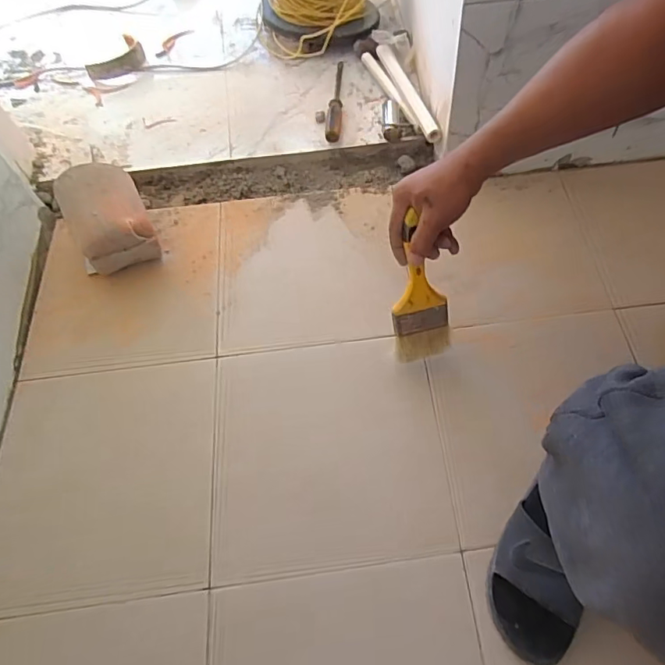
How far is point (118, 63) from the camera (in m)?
0.914
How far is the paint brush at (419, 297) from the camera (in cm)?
60.9
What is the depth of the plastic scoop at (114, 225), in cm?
73.1
